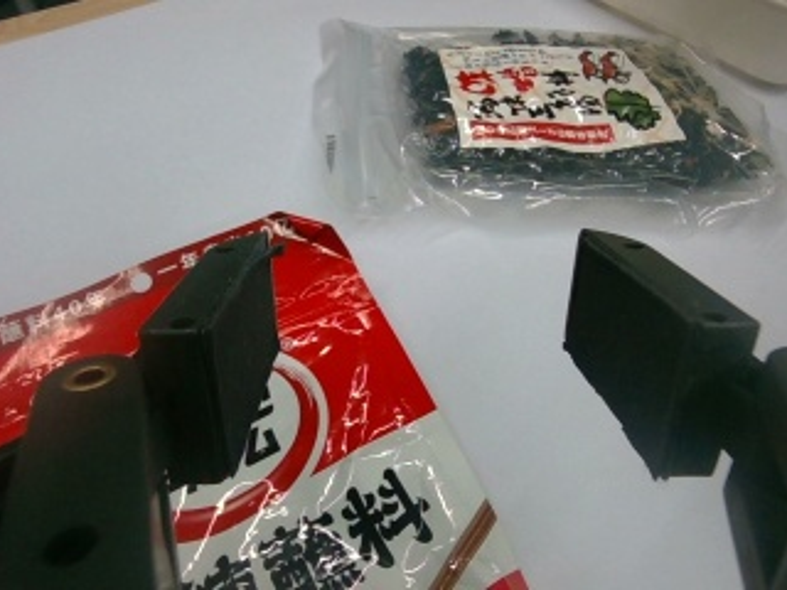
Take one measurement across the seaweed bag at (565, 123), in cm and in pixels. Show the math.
True size ≈ 26.1 cm
Endpoints: (315, 116), (765, 130)
Size in pixels = √((765 − 315)² + (130 − 116)²) = 450 px
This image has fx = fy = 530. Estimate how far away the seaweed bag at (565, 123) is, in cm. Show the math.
Distance = focal length × true size / size in pixels = 530 × 26.1 / 450 = 30.7 cm
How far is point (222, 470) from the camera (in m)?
0.081
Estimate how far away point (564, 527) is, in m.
0.181
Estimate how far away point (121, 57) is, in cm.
34.0
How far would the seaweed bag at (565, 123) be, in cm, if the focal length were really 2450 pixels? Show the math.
Distance = focal length × true size / size in pixels = 2450 × 26.1 / 450 = 142.1 cm
